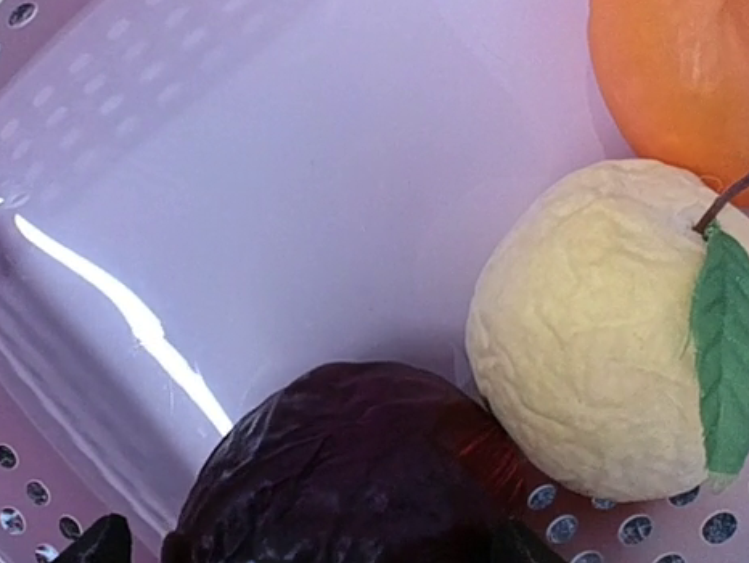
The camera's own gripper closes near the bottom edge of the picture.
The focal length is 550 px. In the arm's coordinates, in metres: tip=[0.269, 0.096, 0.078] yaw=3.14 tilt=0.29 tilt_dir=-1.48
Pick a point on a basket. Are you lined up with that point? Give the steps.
Basket: at (164, 148)
Spot straight below the gripper: (310, 550)
Offset right in the image ≈ -0.041 m
Offset up in the image ≈ 0.077 m
Image right, in the arm's axes = (cos(yaw), sin(yaw)) = (cos(3.14), sin(3.14)) = (-1.000, 0.002)
Image up, in the arm's axes = (-sin(yaw), cos(yaw)) = (-0.002, -1.000)
Move = offset right × image right + offset up × image up = -0.041 × (-1.000, 0.002) + 0.077 × (-0.002, -1.000) = (0.041, -0.077) m
New position = tip + move = (0.269, 0.096) + (0.041, -0.077) = (0.310, 0.019) m
Length of the move = √(0.041² + (-0.077)²) = 0.087 m
Lined up (within 0.02 m)? 0.087 ≥ 0.02, so no
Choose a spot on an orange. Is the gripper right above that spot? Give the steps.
Orange: at (714, 32)
Spot straight below the gripper: (310, 550)
Offset right in the image ≈ 0.084 m
Offset up in the image ≈ 0.101 m
Image right, in the arm's axes = (cos(yaw), sin(yaw)) = (cos(3.14), sin(3.14)) = (-1.000, 0.002)
Image up, in the arm's axes = (-sin(yaw), cos(yaw)) = (-0.002, -1.000)
Move = offset right × image right + offset up × image up = 0.084 × (-1.000, 0.002) + 0.101 × (-0.002, -1.000) = (-0.084, -0.101) m
New position = tip + move = (0.269, 0.096) + (-0.084, -0.101) = (0.185, -0.005) m
Length of the move = √((-0.084)² + (-0.101)²) = 0.131 m
Lined up (within 0.02 m)? 0.131 ≥ 0.02, so no
